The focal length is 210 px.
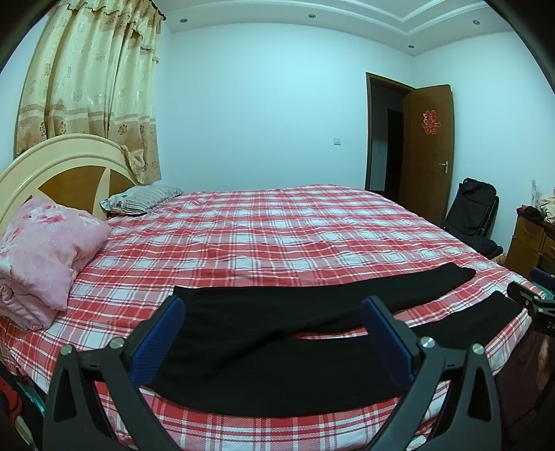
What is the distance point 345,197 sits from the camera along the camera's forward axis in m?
1.366

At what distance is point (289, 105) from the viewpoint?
2101mm

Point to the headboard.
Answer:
(52, 170)

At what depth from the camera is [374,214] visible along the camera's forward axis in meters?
1.031

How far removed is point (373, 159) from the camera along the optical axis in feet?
12.634

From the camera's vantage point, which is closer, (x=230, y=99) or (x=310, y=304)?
(x=310, y=304)

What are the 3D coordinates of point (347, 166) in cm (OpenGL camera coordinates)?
(95.1, 89.1, -244.1)

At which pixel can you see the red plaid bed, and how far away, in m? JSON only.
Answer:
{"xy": [278, 236], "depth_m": 0.789}

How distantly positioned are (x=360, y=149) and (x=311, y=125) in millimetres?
707

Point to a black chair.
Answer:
(475, 215)

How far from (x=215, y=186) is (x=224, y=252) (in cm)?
189.5

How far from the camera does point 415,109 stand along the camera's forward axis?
2060mm

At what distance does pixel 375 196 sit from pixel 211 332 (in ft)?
4.649

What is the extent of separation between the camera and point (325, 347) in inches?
12.85

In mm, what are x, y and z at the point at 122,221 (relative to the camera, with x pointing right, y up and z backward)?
(-807, 86, -946)

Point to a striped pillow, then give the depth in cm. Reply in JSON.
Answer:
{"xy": [142, 201], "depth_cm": 110.6}

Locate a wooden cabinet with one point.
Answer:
(534,246)

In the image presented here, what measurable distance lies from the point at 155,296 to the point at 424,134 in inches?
126.83

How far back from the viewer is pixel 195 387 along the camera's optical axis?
249 mm

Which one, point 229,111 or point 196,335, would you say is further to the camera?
point 229,111

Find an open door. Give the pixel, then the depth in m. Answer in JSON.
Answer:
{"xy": [430, 153], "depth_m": 2.030}

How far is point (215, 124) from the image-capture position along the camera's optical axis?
6.885 ft

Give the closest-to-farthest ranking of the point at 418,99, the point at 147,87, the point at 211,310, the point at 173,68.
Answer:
the point at 211,310 < the point at 147,87 < the point at 173,68 < the point at 418,99
